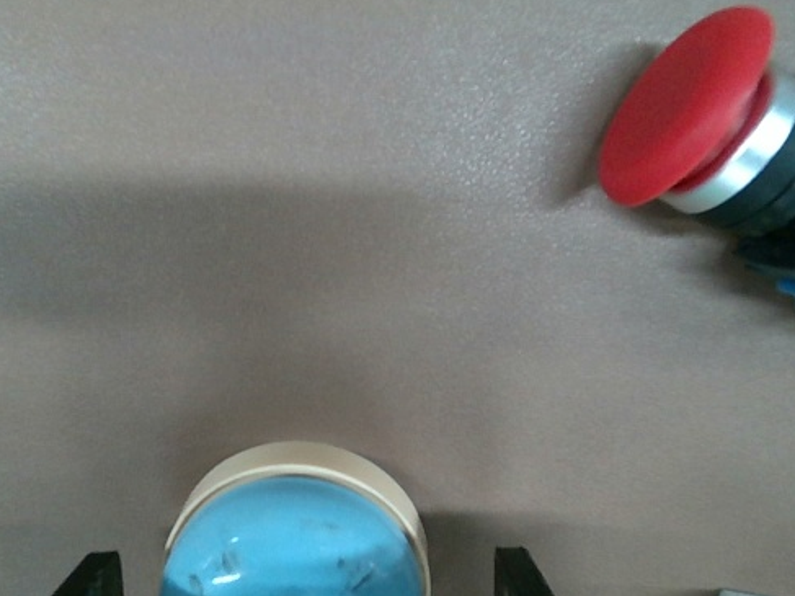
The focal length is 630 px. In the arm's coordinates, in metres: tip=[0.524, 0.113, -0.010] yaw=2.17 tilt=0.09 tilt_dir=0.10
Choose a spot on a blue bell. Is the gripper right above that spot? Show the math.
Blue bell: at (294, 582)
Where the gripper would land: (308, 560)
Gap right in the image ~ 0.002 m
Gap up in the image ~ 0.018 m (measured in the arm's xy plane; from this camera angle, the point appears below the landing spot)
Image right, in the arm's axes = (cos(yaw), sin(yaw)) = (cos(2.17), sin(2.17)) = (-0.564, 0.826)
Image up, in the arm's axes = (-sin(yaw), cos(yaw)) = (-0.826, -0.564)
Move = gap right * image right + gap up * image up = 0.002 * (-0.564, 0.826) + 0.018 * (-0.826, -0.564) = (-0.016, -0.008) m
Goal = tip + move = (0.524, 0.113) + (-0.016, -0.008) = (0.508, 0.105) m
Distance to move = sqrt((-0.016)**2 + (-0.008)**2) = 0.018 m
Lined up (within 0.02 m)? 0.018 < 0.02, so yes
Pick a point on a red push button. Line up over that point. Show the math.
Red push button: at (706, 123)
Where the gripper would land: (308, 560)
Gap right in the image ~ 0.073 m
Gap up in the image ~ 0.103 m
Image right, in the arm's axes = (cos(yaw), sin(yaw)) = (cos(2.17), sin(2.17)) = (-0.564, 0.826)
Image up, in the arm's axes = (-sin(yaw), cos(yaw)) = (-0.826, -0.564)
Move = gap right * image right + gap up * image up = 0.073 * (-0.564, 0.826) + 0.103 * (-0.826, -0.564) = (-0.126, 0.002) m
Goal = tip + move = (0.524, 0.113) + (-0.126, 0.002) = (0.398, 0.115) m
Distance to move = sqrt((-0.126)**2 + 0.002**2) = 0.126 m
Lined up before moving (within 0.02 m)? 0.126 >= 0.02, so no
